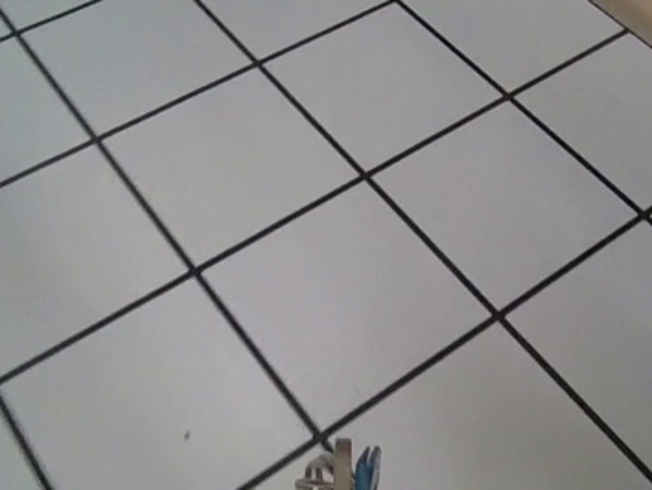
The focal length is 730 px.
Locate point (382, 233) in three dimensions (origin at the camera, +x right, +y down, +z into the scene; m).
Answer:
(0.027, -0.005, 0.355)

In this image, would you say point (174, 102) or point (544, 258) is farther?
point (174, 102)

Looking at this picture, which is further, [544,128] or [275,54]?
[275,54]

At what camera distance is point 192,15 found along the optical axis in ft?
1.46

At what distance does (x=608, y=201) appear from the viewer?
1.216 ft

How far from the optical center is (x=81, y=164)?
0.38 meters

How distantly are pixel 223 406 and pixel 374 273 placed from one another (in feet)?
0.31

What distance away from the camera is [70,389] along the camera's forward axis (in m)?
0.30

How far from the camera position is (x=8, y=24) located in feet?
1.43

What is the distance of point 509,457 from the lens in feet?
0.95

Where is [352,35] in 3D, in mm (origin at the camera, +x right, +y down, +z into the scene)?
(16, -121, 437)

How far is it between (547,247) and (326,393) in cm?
13.2

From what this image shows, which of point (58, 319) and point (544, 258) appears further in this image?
point (544, 258)

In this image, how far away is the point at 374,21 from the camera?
1.461 ft

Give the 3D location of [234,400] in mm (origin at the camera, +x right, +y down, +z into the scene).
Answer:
(-38, 66, 303)

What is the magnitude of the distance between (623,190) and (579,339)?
0.10 metres

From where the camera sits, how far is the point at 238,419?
0.30 metres

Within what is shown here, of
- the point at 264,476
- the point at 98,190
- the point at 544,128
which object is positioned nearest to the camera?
the point at 264,476

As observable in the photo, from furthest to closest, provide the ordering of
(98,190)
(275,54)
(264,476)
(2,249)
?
1. (275,54)
2. (98,190)
3. (2,249)
4. (264,476)

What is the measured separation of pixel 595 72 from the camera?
42.5 cm

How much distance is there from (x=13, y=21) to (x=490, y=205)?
0.967ft

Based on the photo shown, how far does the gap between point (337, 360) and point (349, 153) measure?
0.392 ft

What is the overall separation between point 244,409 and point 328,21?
249 millimetres
